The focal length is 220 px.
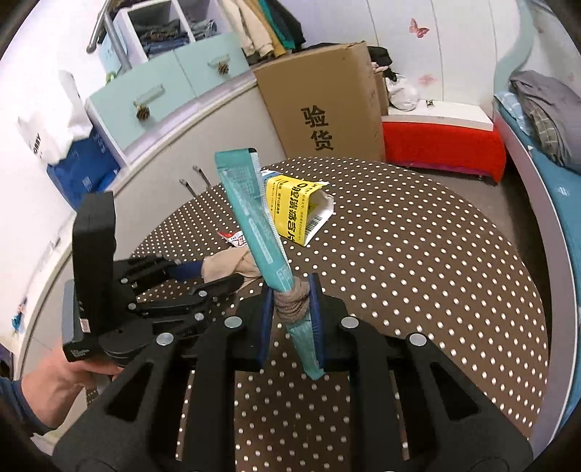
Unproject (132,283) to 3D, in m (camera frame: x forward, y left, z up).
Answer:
(0.155, 0.141, -0.052)

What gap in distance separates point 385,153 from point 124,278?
4.153 ft

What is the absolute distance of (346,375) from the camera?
0.413ft

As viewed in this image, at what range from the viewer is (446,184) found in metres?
1.074

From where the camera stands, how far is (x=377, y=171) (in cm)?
26.1

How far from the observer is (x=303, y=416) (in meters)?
0.112

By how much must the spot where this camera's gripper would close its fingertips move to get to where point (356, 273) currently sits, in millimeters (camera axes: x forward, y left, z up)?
(51, -53, -5)

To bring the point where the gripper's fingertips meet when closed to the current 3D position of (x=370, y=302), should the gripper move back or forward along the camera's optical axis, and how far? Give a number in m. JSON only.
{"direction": "forward", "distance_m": 0.029}

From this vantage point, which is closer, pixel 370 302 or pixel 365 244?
pixel 370 302

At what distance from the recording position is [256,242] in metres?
0.097

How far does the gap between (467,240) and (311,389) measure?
0.594ft

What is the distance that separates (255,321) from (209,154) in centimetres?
76.4

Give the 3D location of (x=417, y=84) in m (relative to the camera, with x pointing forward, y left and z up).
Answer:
(1.033, -0.777, 0.874)

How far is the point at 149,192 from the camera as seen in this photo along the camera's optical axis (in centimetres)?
56.1

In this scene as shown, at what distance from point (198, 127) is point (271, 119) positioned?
42.4 cm

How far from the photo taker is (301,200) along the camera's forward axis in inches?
8.04

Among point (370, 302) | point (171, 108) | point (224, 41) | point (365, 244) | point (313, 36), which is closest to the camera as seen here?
point (370, 302)

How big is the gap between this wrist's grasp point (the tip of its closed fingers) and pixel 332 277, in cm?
6.6

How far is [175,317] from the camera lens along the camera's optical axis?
0.446 feet

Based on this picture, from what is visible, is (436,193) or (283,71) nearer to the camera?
(436,193)

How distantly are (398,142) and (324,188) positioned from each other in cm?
107.2

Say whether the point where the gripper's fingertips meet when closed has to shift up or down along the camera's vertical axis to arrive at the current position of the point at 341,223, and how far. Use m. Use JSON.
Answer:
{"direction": "up", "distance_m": 0.037}

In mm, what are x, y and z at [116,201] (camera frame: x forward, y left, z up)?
(470, 483, 63)

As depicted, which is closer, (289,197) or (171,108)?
(289,197)

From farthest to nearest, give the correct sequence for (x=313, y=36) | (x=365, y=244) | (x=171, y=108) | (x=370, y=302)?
(x=313, y=36), (x=171, y=108), (x=365, y=244), (x=370, y=302)

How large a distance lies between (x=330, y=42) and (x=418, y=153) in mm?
875

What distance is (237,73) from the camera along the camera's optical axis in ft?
2.753
